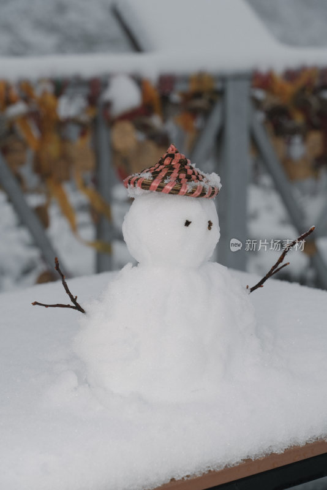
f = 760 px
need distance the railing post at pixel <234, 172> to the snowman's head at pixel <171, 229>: approximately 1.156 m
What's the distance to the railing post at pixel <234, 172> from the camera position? approximately 2.131 m
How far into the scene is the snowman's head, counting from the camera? approximately 1.005 m
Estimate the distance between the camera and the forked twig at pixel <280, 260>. approximately 1.106 m
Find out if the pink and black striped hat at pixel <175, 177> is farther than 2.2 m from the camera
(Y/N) N
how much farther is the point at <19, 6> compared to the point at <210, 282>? approximately 1.167 m
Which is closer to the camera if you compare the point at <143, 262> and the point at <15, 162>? the point at <143, 262>
